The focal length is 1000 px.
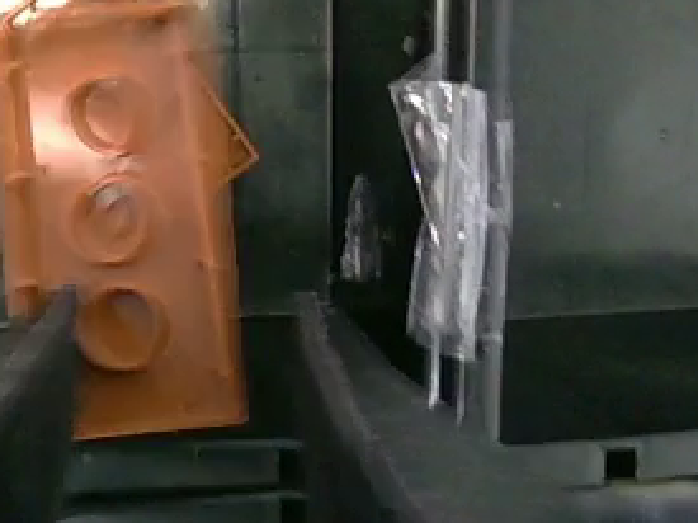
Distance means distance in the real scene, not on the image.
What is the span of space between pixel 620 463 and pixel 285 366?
0.237ft

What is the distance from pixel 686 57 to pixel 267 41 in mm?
114

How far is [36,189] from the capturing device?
0.489 feet

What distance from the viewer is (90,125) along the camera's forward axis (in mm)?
148

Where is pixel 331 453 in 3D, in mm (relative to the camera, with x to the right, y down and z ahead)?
(-2, 19, 103)

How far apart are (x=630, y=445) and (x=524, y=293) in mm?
80

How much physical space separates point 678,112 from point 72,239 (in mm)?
188

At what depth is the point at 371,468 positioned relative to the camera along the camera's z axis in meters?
0.086

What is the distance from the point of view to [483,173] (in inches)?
7.16

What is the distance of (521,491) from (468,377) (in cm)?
11.2

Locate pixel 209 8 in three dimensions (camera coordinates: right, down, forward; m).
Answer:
(-0.035, -0.063, 0.242)

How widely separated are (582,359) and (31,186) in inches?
5.93

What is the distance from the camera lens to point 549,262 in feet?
0.917

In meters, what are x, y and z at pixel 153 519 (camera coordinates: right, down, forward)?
(-0.037, 0.049, 0.189)

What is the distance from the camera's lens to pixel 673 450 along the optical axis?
0.681 feet

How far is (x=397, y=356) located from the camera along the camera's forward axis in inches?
8.15

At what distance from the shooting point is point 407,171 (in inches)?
7.78

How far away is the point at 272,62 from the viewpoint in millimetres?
250
